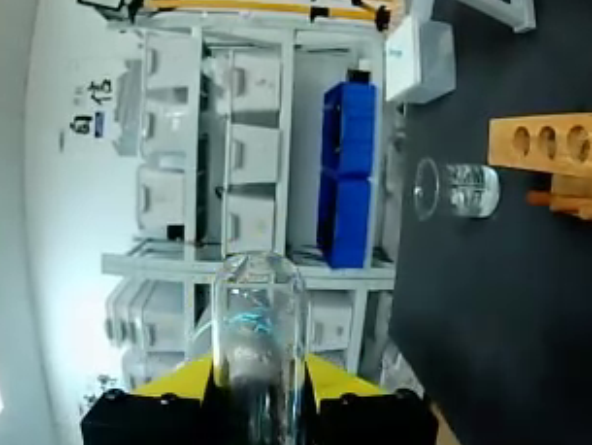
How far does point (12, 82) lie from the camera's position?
2.00m

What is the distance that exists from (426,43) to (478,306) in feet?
1.13

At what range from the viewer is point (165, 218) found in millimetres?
1841

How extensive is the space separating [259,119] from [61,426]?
2.85 meters

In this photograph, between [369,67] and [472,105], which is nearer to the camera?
[472,105]

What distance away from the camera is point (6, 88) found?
6.385 feet

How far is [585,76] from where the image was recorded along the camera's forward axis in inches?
10.17

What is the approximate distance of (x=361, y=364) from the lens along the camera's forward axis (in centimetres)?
235.9

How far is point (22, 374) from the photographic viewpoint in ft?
7.37

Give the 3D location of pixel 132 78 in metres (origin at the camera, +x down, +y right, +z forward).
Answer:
(-0.860, -0.965, 2.204)

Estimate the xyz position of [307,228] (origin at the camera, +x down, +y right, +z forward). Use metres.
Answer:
(0.034, 0.069, 2.433)

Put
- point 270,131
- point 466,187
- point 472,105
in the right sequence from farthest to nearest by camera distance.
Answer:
1. point 270,131
2. point 472,105
3. point 466,187

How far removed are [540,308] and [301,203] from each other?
82.51 inches

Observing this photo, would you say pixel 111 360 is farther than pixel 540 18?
Yes

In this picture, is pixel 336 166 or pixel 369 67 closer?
pixel 369 67

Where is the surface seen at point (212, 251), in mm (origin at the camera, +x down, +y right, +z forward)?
(152, -433, 2100)

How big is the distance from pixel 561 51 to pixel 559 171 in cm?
16.5

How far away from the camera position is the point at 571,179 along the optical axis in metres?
0.27

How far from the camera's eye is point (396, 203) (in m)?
2.20

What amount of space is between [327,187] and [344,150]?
0.50 metres

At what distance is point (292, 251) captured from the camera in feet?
7.61

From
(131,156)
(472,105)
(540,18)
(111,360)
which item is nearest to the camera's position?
(540,18)

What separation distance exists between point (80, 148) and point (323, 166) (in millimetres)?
1500
